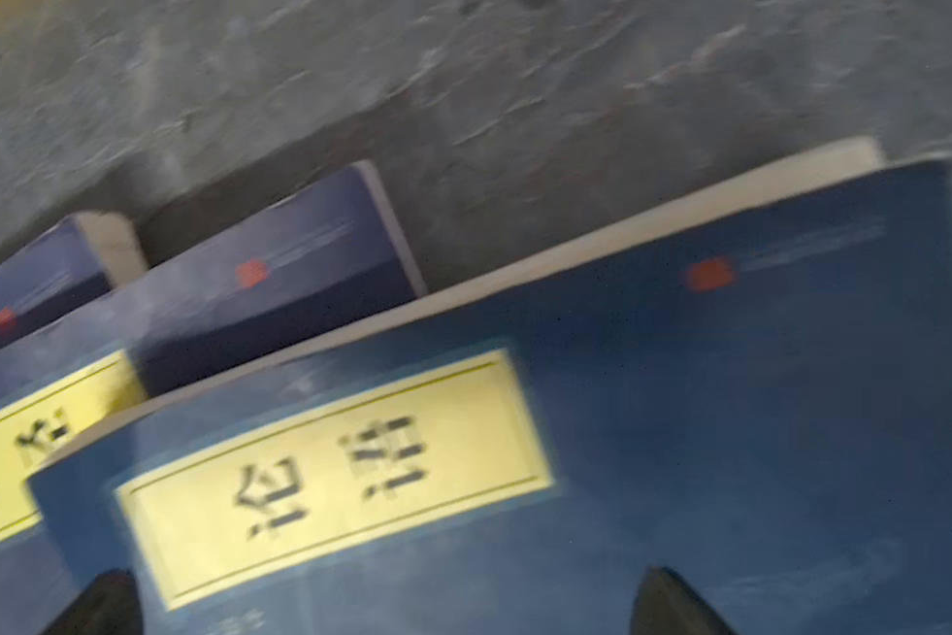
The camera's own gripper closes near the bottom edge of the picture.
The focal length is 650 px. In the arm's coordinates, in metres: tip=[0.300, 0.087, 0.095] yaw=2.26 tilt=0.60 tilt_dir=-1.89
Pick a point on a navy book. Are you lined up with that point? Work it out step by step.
Navy book: pixel (390, 516)
Going straight down, the gripper lands at: (456, 491)
Error right in the image ≈ -0.014 m
Error up in the image ≈ -0.006 m
Image right, in the arm's axes = (cos(yaw), sin(yaw)) = (cos(2.26), sin(2.26)) = (-0.636, 0.772)
Image up, in the arm's axes = (-sin(yaw), cos(yaw)) = (-0.772, -0.636)
Move = error right × image right + error up × image up = -0.014 × (-0.636, 0.772) + (-0.006) × (-0.772, -0.636) = (0.014, -0.007) m
New position = tip + move = (0.300, 0.087) + (0.014, -0.007) = (0.314, 0.080) m
Length of the move = √(0.014² + (-0.007)²) = 0.016 m
Lined up (within 0.02 m)? 0.016 < 0.02, so yes
